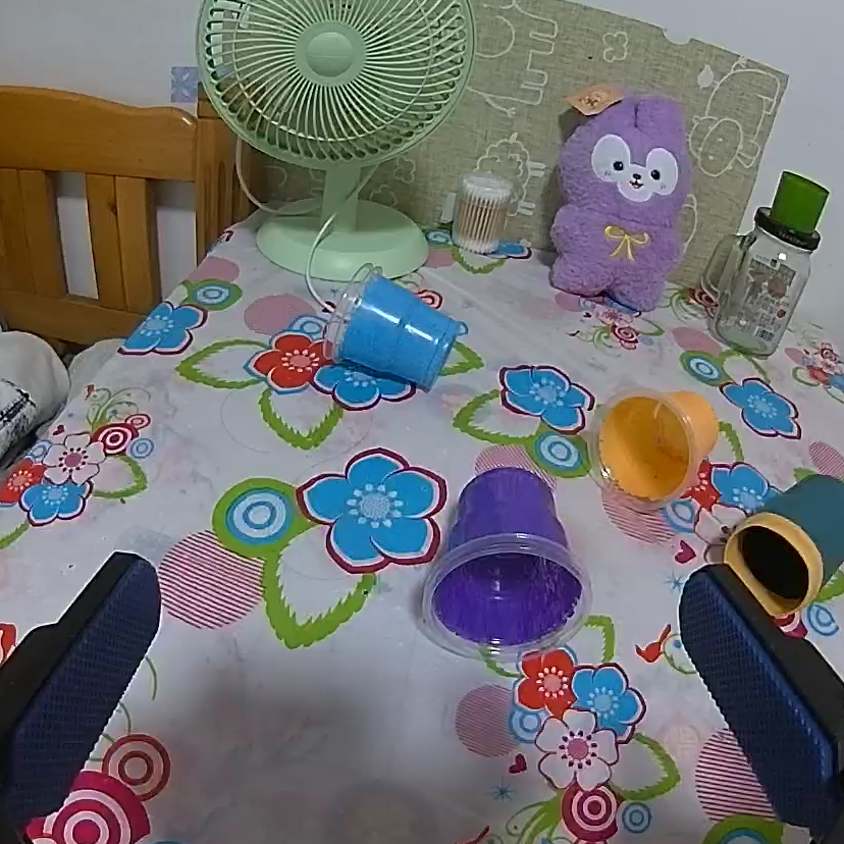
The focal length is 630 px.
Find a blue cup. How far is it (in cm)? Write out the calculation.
Pixel: (393, 330)
Endpoints: (337, 305), (442, 368)
Size in the image = √((442 − 337)² + (368 − 305)²) = 122 px
True size ≈ 8.4 cm
Depth = focal length × true size / size in the image = 630 × 8.4 / 122 = 43.4 cm
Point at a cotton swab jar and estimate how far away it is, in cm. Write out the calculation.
Pixel: (484, 214)
Endpoints: (471, 251), (490, 173)
Size in the image = √((490 − 471)² + (251 − 173)²) = 80 px
True size ≈ 8.9 cm
Depth = focal length × true size / size in the image = 630 × 8.9 / 80 = 70.1 cm
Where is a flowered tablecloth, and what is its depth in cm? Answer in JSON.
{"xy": [308, 737], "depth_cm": 24.1}
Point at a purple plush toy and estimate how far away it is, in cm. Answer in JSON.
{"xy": [624, 203], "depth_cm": 57.1}
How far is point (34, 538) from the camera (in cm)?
29.3
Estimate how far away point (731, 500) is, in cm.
40.2
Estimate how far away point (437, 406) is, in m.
0.45
